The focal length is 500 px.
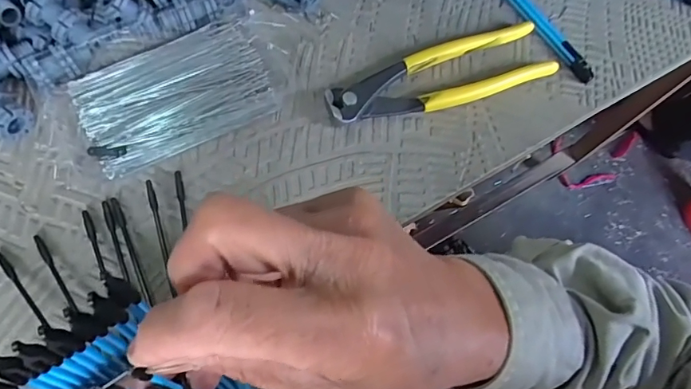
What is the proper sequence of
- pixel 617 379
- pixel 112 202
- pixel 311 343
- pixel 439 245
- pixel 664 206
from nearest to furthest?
1. pixel 311 343
2. pixel 617 379
3. pixel 112 202
4. pixel 439 245
5. pixel 664 206

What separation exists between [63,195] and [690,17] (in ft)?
1.551

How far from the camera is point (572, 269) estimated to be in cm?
25.8

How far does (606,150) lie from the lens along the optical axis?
3.666 feet

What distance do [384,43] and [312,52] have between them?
5.3 centimetres

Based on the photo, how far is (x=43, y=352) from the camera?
0.564 ft

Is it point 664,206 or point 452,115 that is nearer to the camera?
point 452,115

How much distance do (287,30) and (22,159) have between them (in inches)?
7.69

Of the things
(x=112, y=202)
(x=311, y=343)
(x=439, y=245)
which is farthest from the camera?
(x=439, y=245)

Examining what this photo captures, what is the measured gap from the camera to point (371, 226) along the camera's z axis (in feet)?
0.542

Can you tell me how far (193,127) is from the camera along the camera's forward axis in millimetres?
332

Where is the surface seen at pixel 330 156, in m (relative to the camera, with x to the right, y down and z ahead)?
(-0.010, -0.025, 0.334)

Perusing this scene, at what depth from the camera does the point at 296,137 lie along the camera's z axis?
336mm

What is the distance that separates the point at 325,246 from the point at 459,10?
0.294 metres

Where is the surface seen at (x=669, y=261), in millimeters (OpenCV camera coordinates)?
(688, 141, 1057)

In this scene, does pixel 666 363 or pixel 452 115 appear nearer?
pixel 666 363

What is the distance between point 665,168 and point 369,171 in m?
1.048

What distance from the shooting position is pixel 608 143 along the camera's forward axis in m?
1.109

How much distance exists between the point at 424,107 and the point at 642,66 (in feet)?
0.572

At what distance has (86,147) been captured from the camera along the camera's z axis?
319 mm

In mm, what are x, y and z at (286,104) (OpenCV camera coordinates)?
(-40, -62, 343)

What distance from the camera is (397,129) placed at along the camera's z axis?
1.129 feet

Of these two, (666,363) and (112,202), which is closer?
(666,363)
